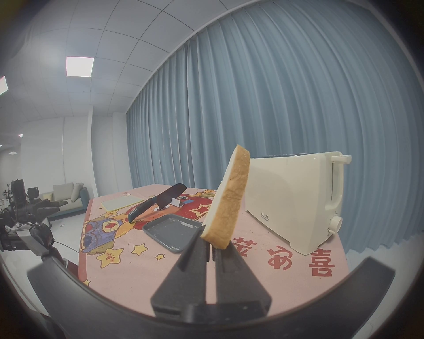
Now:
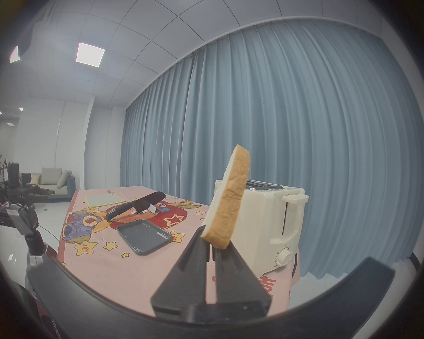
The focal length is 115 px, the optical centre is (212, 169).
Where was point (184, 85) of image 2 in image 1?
[182, 78]
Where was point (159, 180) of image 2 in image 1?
[172, 176]
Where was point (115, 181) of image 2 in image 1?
[127, 184]
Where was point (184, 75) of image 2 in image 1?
[180, 68]
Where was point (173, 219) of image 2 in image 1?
[201, 209]
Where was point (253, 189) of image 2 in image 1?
[296, 155]
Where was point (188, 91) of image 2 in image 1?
[187, 83]
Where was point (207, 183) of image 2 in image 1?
[221, 171]
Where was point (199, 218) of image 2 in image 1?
hidden
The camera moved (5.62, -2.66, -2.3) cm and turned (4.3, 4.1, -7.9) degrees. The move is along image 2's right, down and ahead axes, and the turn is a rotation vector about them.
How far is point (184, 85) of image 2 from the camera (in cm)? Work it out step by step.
In image 1: (182, 78)
Lens distortion: too large to triangulate
Depth by eye ≈ 138.0 cm
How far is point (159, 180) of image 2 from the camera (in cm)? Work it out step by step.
In image 1: (172, 176)
Lens distortion: small
Without the rotation = (172, 176) rotated by (-4.3, -4.1, 7.9) degrees = (161, 179)
Parallax in x = 161 − 159 = 2 px, too small to triangulate
Depth by eye ≈ 166.4 cm
